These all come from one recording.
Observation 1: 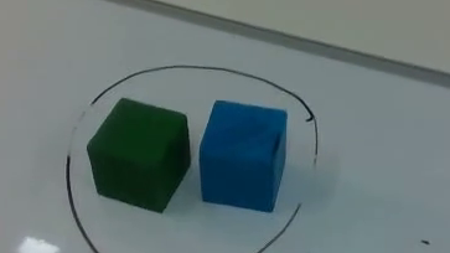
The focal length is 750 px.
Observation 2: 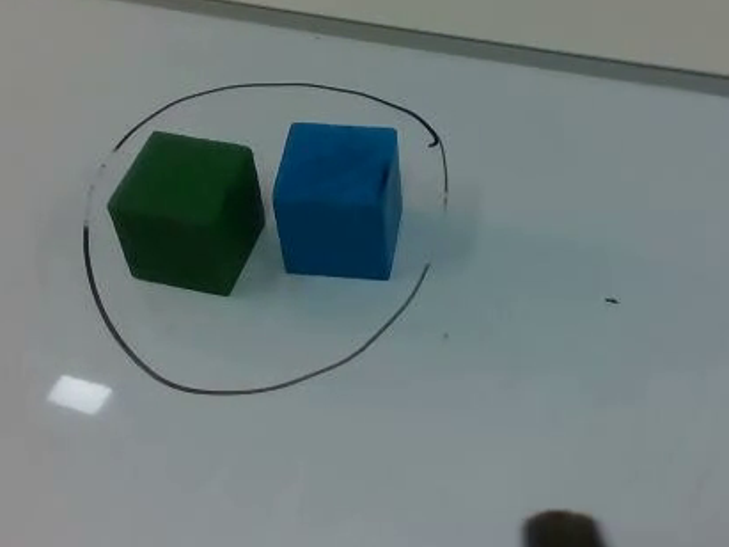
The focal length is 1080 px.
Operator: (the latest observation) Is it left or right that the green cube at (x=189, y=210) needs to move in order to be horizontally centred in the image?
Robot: Right.
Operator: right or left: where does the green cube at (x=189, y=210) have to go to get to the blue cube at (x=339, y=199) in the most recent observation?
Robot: Right.
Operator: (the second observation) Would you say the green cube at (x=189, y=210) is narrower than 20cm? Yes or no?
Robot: Yes.
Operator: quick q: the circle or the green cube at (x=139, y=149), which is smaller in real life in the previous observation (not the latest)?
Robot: The green cube.
